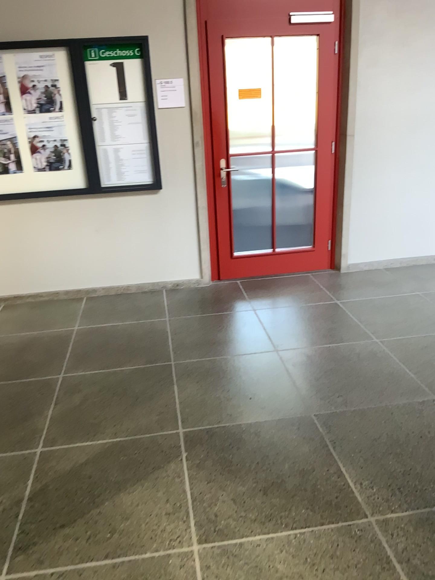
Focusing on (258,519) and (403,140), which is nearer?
(258,519)

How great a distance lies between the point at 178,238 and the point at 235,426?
2135 mm

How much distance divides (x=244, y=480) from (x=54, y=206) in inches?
110

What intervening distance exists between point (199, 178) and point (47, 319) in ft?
5.48

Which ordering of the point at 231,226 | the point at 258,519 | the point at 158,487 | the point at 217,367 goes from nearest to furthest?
the point at 258,519 → the point at 158,487 → the point at 217,367 → the point at 231,226

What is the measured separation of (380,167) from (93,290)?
273cm

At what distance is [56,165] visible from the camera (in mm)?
3836

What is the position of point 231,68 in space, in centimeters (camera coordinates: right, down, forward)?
(10, -174, 383)

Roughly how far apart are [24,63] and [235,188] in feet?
6.11

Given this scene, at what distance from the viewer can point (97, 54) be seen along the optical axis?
3.59 metres

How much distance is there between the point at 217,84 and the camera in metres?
3.85

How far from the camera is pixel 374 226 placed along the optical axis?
4426 mm

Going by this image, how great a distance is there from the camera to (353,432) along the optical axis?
234cm

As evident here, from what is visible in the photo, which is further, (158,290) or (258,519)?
(158,290)

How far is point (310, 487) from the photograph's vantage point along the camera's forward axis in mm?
2027

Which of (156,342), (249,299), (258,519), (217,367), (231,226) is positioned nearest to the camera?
(258,519)

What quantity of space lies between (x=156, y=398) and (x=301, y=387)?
2.67 ft

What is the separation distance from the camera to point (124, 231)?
4.11m

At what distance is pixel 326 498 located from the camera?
1966 mm

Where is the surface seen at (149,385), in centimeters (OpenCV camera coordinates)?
(-40, 56, 283)

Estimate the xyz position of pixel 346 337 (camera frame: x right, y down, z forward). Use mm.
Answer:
(865, 333, 3273)

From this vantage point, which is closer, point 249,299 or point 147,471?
point 147,471

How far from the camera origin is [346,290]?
13.4 ft
